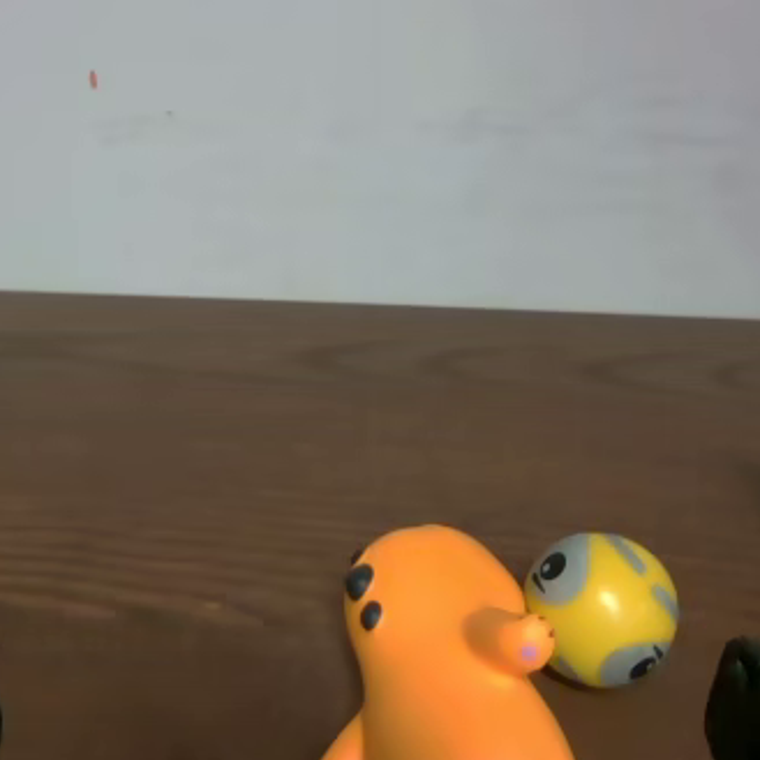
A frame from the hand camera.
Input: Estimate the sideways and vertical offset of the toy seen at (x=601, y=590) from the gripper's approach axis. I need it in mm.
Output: Move 98 mm right and 109 mm down.
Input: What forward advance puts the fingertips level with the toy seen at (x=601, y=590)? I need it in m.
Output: 0.153 m or so.
